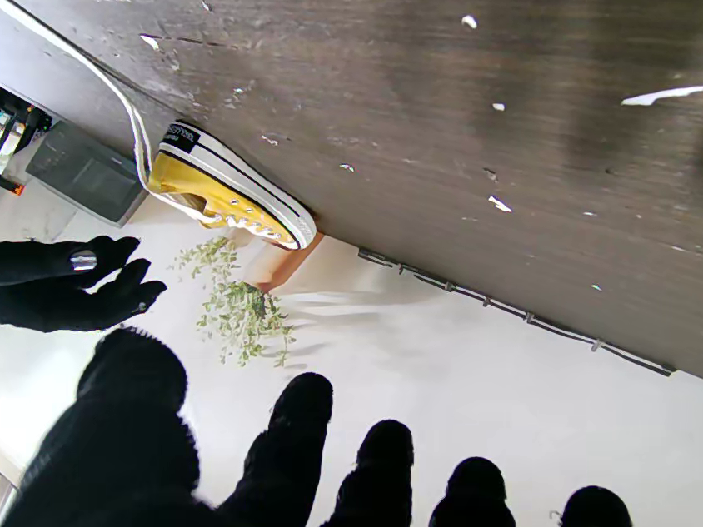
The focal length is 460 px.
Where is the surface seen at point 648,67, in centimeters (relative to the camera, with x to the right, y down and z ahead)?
(7.1, -4.7, 10.9)

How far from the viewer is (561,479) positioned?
44.0cm

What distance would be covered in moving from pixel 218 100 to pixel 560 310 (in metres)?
0.356

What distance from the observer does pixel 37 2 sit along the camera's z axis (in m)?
0.278

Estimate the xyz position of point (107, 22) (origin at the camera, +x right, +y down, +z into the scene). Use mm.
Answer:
(-137, -135, 258)

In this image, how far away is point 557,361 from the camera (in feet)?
1.581

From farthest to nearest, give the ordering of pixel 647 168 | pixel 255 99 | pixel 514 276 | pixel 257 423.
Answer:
1. pixel 257 423
2. pixel 514 276
3. pixel 255 99
4. pixel 647 168

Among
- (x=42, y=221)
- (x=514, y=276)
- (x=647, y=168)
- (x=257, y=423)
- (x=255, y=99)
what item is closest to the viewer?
(x=647, y=168)

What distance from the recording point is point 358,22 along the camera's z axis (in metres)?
0.150

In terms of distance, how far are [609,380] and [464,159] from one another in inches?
14.38

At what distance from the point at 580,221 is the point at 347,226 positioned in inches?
12.79

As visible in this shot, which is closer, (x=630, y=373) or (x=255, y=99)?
(x=255, y=99)

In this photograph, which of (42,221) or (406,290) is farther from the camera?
(42,221)

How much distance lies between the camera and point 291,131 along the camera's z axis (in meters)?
0.293

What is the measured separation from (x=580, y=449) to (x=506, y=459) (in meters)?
0.073

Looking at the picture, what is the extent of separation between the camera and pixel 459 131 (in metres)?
0.189

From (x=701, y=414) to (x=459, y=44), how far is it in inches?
18.10

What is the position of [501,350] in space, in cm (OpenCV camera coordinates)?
(16.8, 9.7, 50.6)

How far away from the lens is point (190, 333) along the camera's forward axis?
0.650 m

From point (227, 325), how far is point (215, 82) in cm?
42.1

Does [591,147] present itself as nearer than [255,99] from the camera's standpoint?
Yes

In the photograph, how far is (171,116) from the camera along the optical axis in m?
0.399

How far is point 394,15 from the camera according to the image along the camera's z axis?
0.137m
